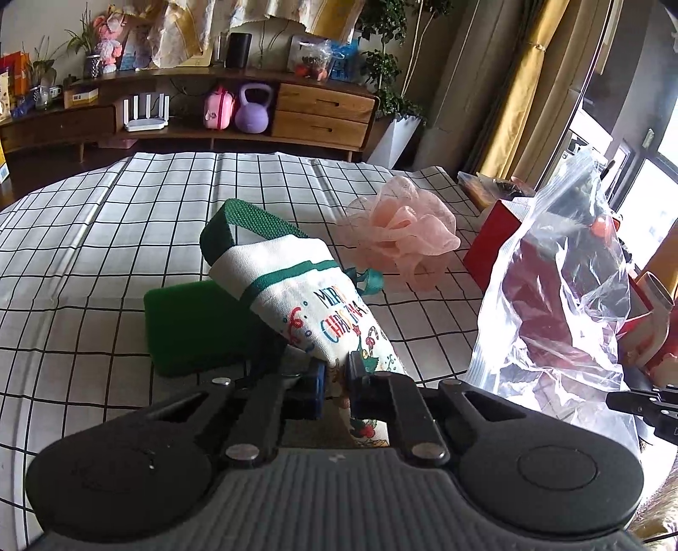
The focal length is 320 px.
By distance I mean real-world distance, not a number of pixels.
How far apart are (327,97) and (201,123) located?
2.193 feet

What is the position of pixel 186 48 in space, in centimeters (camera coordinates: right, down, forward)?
(-75.8, -118.0, 114.9)

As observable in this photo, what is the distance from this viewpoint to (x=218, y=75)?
119.5 cm

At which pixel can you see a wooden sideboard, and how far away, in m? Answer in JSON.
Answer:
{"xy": [322, 115], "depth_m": 1.408}

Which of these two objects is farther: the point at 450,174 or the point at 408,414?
the point at 450,174

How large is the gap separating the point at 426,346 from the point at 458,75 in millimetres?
1682

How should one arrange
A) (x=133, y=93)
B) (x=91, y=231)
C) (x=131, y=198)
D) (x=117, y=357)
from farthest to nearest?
(x=133, y=93) > (x=131, y=198) > (x=91, y=231) > (x=117, y=357)

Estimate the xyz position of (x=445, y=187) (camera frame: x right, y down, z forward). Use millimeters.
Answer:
(216, -183, 578)

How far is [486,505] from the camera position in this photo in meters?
0.039

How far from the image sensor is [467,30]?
1177 millimetres

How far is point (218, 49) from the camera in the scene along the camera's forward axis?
1.248m

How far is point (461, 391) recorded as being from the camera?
0.081 m

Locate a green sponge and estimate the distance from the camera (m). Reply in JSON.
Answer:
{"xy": [195, 326], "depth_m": 0.211}

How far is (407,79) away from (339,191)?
1.419 metres

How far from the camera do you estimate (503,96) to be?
1.262m

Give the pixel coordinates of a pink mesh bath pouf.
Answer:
(403, 229)

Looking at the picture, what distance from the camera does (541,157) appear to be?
54.26 inches

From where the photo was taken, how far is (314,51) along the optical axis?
123.7 cm

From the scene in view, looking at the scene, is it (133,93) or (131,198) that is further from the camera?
(133,93)

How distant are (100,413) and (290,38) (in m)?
1.836
